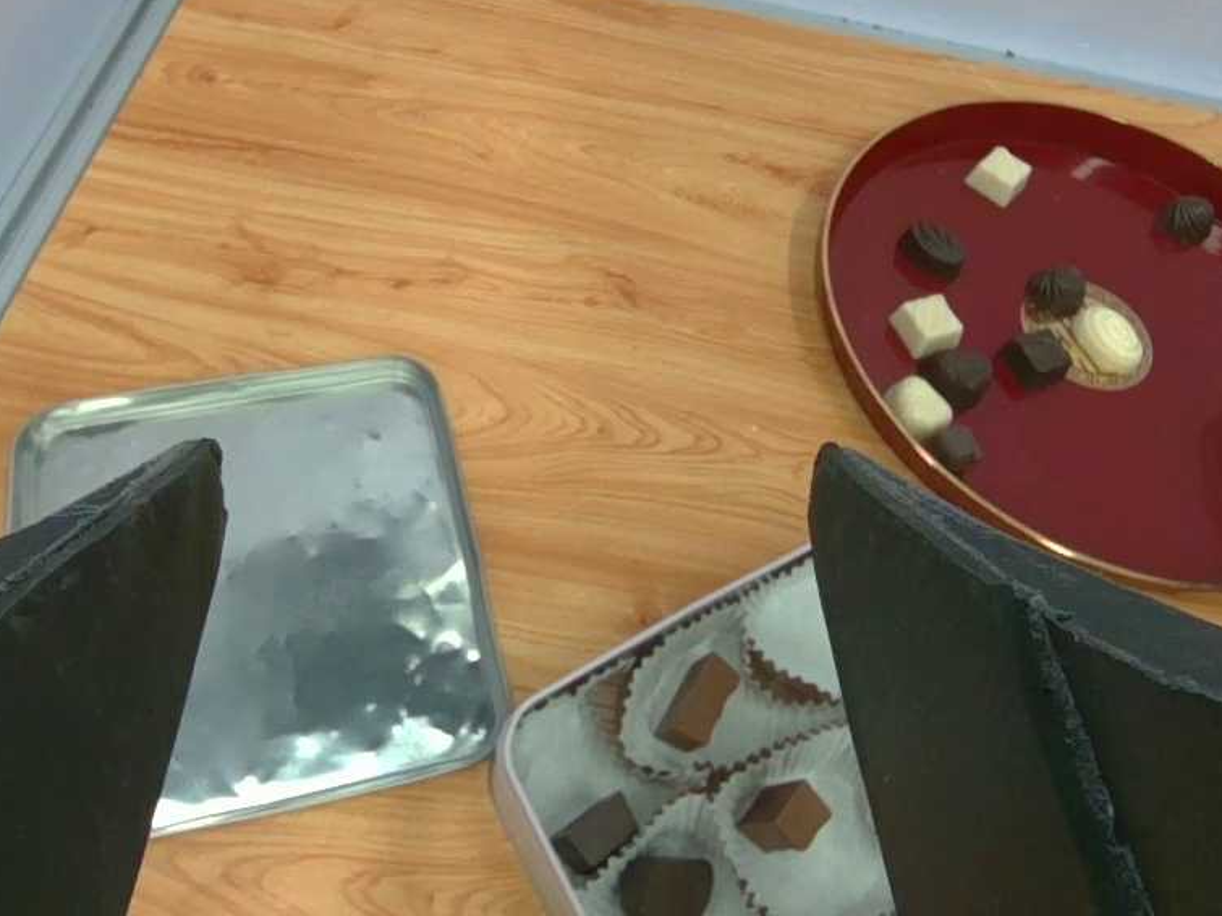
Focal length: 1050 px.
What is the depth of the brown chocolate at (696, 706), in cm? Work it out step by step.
Physical size ≈ 3.8 cm
Edges: (676, 746), (721, 658)
Size in pixels = √((721 - 676)² + (746 - 658)²) = 99 px
Distance = focal length × physical size / size in pixels = 1050 × 3.8 / 99 = 40.3 cm
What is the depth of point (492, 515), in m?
0.465
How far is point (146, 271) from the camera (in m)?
0.519
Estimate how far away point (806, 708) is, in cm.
40.5
